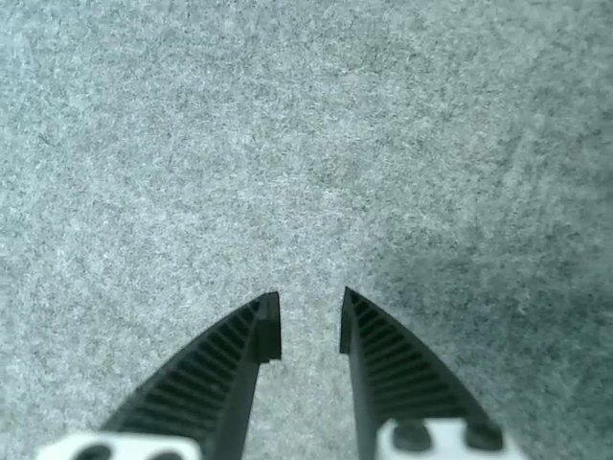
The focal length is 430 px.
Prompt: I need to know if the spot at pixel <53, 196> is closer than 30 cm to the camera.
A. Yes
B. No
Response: A

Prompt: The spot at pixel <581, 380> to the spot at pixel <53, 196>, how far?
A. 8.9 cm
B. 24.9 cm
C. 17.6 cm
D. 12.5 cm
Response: B

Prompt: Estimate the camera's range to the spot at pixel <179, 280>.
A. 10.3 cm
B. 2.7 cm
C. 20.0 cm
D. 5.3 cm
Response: C

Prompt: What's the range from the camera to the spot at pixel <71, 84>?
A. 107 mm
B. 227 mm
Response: B

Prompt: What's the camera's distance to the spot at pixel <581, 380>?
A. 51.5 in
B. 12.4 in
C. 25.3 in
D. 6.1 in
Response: D

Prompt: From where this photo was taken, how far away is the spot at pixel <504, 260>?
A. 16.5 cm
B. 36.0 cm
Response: A

